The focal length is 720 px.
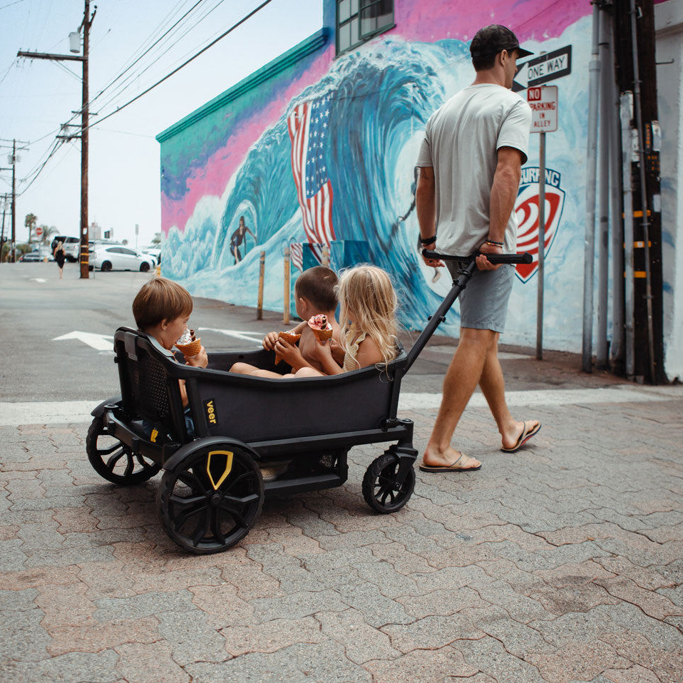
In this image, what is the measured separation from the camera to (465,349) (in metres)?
3.83

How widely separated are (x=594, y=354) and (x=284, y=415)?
5.42 meters

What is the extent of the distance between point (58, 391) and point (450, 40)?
734cm

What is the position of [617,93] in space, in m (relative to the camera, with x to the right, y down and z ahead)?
(2.53, -2.28, 6.59)

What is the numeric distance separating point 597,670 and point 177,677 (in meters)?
1.12

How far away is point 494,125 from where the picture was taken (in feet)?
11.8

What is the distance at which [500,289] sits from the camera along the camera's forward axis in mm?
3753

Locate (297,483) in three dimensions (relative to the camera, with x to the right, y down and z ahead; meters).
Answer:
(-0.18, 0.57, 2.89)

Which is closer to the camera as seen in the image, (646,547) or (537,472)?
(646,547)

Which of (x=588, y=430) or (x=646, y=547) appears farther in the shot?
(x=588, y=430)

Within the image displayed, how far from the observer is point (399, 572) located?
8.36 feet

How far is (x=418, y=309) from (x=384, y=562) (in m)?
8.16

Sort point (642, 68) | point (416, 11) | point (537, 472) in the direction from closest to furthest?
point (537, 472), point (642, 68), point (416, 11)

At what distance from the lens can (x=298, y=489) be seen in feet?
9.47

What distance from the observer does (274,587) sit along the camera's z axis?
2.38m

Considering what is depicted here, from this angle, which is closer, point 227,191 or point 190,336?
point 190,336

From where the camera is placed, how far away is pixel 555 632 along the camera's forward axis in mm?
2165

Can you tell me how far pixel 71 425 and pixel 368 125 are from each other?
868 centimetres

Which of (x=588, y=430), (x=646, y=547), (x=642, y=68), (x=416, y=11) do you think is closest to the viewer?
(x=646, y=547)

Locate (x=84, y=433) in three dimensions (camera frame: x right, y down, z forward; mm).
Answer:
(-1517, 545, 4263)

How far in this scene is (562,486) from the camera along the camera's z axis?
359 centimetres

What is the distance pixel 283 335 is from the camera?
10.5ft

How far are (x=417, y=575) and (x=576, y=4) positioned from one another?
7279 mm
